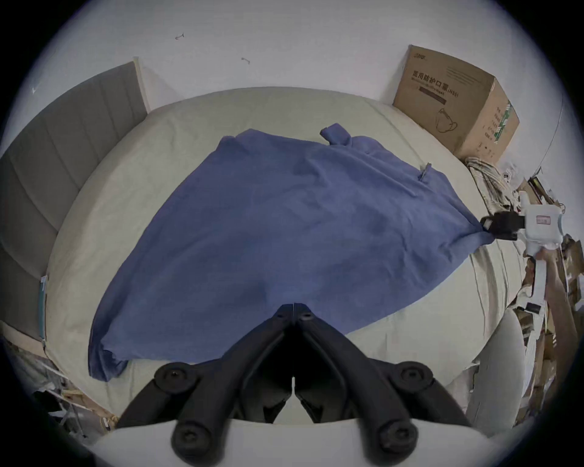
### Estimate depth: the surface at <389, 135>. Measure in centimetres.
43.2

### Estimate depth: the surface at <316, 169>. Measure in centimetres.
26.3

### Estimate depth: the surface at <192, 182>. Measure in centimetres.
24.3

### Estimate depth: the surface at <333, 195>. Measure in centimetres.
24.3

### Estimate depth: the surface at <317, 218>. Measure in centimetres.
22.1

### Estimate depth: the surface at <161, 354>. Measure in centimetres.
11.7

